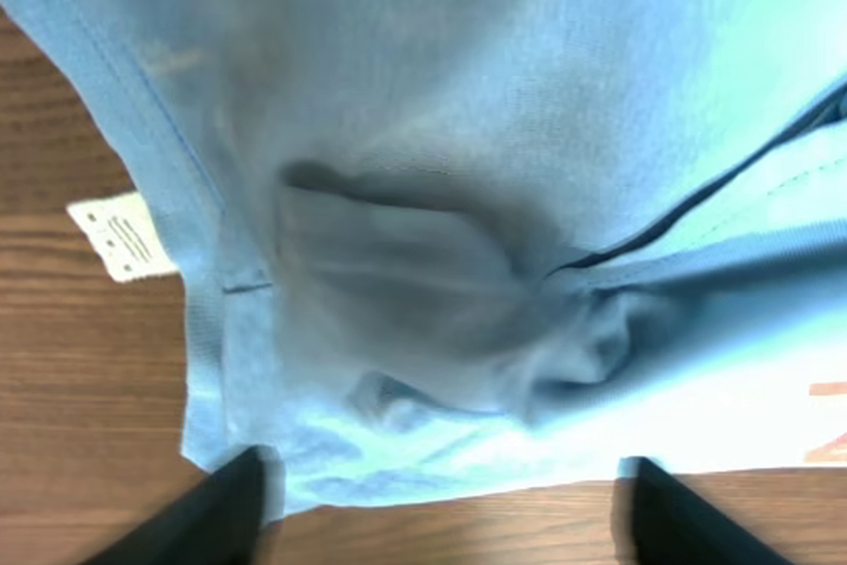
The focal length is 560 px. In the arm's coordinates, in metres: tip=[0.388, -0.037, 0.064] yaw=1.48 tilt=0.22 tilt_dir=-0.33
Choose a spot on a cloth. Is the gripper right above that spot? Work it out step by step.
Cloth: at (502, 173)
Where the gripper would land: (461, 264)
Error right in the picture ≈ 0.009 m
Error up in the picture ≈ 0.023 m
Picture right, in the arm's axes = (cos(yaw), sin(yaw)) = (cos(1.48), sin(1.48)) = (0.091, 0.996)
Picture up, in the arm's axes = (-sin(yaw), cos(yaw)) = (-0.996, 0.091)
Move = error right * picture right + error up * picture up = 0.009 * (0.091, 0.996) + 0.023 * (-0.996, 0.091) = (-0.022, 0.011) m
Target = tip + move = (0.388, -0.037) + (-0.022, 0.011) = (0.366, -0.026) m
Length of the move = sqrt((-0.022)^2 + 0.011^2) = 0.025 m
Lined up (within 0.02 m)? 0.025 >= 0.02, so no
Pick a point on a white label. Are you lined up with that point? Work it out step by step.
White label: at (121, 244)
Where the gripper would land: (461, 264)
Error right in the picture ≈ -0.095 m
Error up in the picture ≈ -0.005 m (as if seen from straight overhead; perspective puts the point's pixel above the landing spot)
Picture right, in the arm's axes = (cos(yaw), sin(yaw)) = (cos(1.48), sin(1.48)) = (0.091, 0.996)
Picture up, in the arm's axes = (-sin(yaw), cos(yaw)) = (-0.996, 0.091)
Move = error right * picture right + error up * picture up = -0.095 * (0.091, 0.996) + (-0.005) * (-0.996, 0.091) = (-0.004, -0.095) m
Target = tip + move = (0.388, -0.037) + (-0.004, -0.095) = (0.384, -0.132) m
Length of the move = sqrt((-0.004)^2 + (-0.095)^2) = 0.095 m
Lined up (within 0.02 m)? 0.095 >= 0.02, so no
